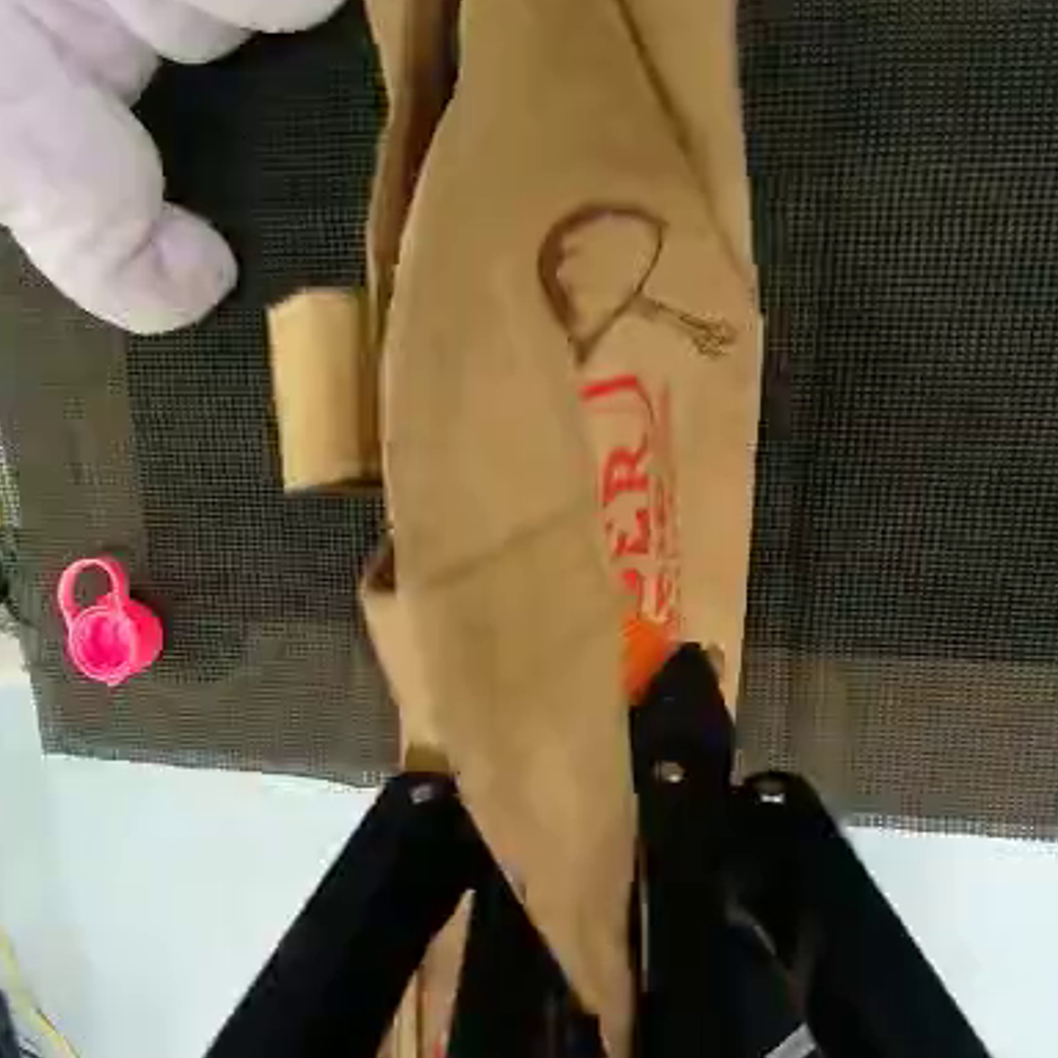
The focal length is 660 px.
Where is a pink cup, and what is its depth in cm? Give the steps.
Location: (114, 635)
Edge pixels: (65, 572), (136, 670)
Size in the image = √((136 − 65)² + (670 − 572)²) = 121 px
Real size ≈ 8.2 cm
Distance from the camera = focal length × real size ÷ size in the image = 660 × 8.2 ÷ 121 = 44.7 cm
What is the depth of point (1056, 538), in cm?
37.1
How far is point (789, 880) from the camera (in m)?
0.110
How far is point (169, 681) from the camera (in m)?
0.463
